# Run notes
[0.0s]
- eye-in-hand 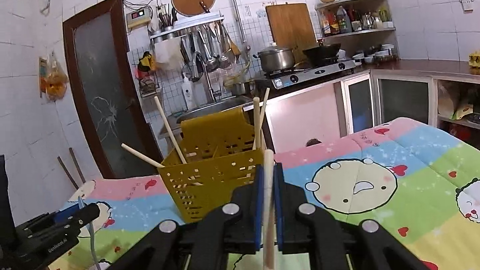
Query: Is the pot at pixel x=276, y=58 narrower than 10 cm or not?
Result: No.
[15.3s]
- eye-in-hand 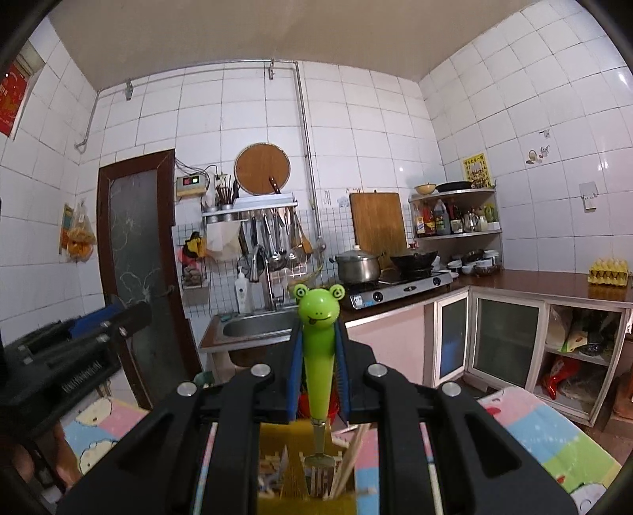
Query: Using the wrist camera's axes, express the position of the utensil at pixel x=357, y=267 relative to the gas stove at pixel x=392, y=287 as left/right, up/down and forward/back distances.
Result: Left: 18.5 cm, then up: 10.4 cm, then forward: 4.1 cm.
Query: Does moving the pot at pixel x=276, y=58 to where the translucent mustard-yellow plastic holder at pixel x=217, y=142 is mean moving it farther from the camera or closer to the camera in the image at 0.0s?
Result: Closer.
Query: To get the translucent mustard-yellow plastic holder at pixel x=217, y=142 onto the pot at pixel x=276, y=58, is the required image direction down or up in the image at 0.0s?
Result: Up.
